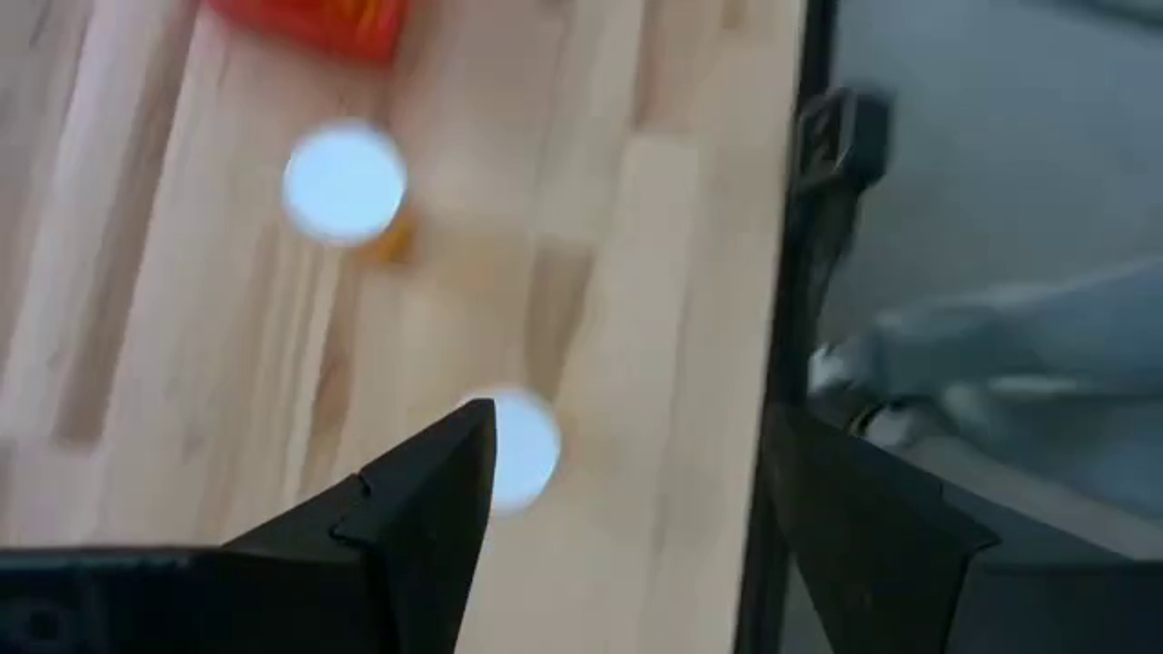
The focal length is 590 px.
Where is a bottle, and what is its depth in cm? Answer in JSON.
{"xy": [366, 33], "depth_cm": 24.5}
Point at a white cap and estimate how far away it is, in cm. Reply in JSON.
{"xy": [346, 175], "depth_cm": 22.8}
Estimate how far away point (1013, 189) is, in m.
1.001
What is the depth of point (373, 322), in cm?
28.8
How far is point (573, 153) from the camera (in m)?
0.313
